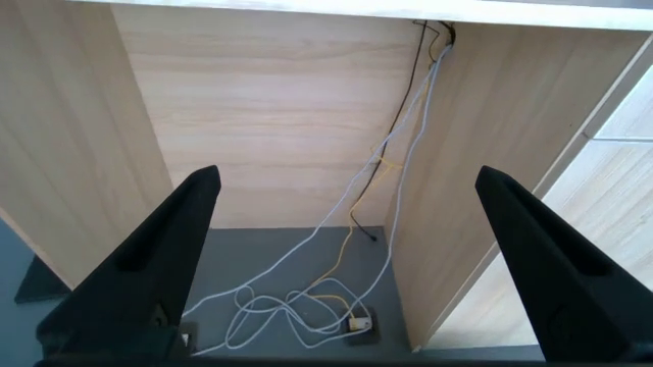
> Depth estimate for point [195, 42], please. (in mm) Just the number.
761
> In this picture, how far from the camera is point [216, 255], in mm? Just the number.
1156
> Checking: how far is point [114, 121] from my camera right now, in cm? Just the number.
72.9
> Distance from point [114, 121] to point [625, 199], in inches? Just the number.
36.9
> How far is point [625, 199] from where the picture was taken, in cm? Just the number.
51.7
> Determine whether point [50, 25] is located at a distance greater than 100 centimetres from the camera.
no
